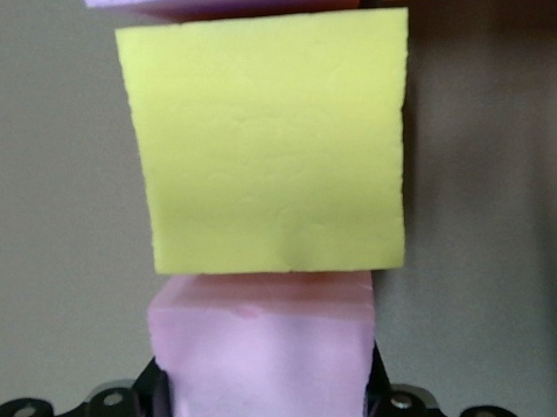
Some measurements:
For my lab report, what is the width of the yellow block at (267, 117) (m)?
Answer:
The yellow block at (267, 117): about 0.059 m.
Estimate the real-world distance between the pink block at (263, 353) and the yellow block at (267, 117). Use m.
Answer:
approx 0.062 m
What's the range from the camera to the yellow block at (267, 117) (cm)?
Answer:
About 10.1 cm.
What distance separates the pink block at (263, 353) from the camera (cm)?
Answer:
The camera is 12.0 cm from the pink block at (263, 353).
